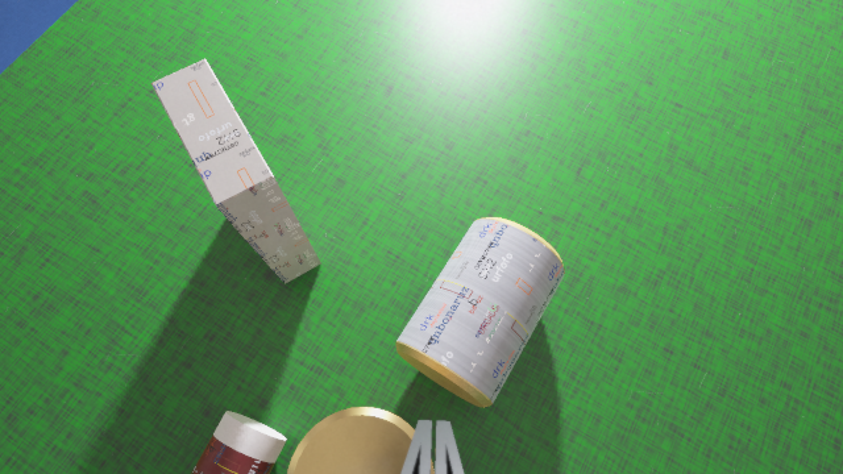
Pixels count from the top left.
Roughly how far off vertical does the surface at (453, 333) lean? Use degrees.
79 degrees
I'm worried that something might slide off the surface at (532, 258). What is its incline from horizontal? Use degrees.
18 degrees
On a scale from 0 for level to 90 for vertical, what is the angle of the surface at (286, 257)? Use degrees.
90 degrees
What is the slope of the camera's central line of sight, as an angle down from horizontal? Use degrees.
70 degrees
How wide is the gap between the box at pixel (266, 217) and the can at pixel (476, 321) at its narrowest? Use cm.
9 cm
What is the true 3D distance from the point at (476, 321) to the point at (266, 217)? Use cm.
14 cm
